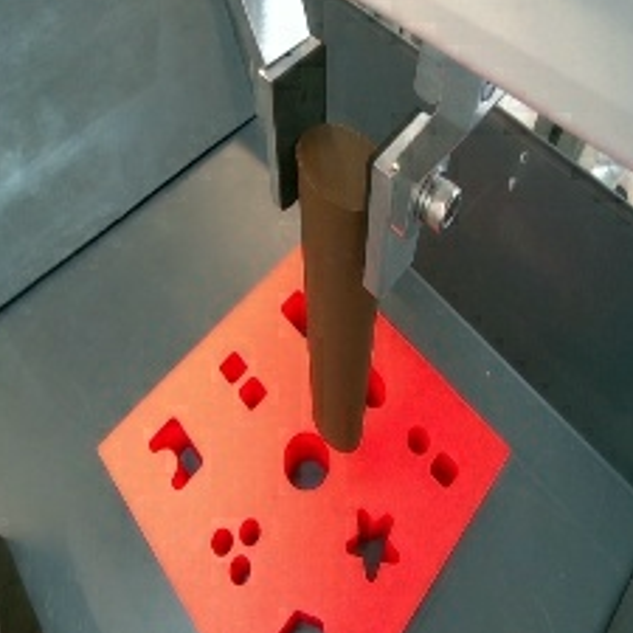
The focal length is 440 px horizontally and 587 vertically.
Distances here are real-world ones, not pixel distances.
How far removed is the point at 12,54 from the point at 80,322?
0.217 metres

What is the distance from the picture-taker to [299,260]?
0.414 meters

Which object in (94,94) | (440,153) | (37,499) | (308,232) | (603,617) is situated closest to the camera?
(440,153)

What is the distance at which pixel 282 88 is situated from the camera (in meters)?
0.136

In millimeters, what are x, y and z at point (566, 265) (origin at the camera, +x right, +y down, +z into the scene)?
(194, -29, 338)

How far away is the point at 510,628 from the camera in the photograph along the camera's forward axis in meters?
0.331

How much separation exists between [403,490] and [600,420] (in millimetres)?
187

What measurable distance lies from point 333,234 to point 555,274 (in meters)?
0.278

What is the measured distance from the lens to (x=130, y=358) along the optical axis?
429mm

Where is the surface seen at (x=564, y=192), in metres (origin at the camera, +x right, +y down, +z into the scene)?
(0.180, -0.068, 0.317)

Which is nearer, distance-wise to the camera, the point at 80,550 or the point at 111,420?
the point at 80,550

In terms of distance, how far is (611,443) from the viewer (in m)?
0.373

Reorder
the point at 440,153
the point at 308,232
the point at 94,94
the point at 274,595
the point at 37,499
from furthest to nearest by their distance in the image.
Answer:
the point at 94,94, the point at 37,499, the point at 274,595, the point at 308,232, the point at 440,153

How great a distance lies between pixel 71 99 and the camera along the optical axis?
47.4 cm

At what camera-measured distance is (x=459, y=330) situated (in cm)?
44.1

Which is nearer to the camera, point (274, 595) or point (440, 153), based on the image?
point (440, 153)

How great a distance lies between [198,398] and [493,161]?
27.7 cm

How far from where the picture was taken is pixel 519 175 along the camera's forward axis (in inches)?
13.28

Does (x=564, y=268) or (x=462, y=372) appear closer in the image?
(x=564, y=268)

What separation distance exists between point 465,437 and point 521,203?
0.476 ft

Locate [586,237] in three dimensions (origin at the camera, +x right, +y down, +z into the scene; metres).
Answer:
(0.197, -0.043, 0.317)

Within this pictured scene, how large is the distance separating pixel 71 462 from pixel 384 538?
275 millimetres

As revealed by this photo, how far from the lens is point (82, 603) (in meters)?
0.339
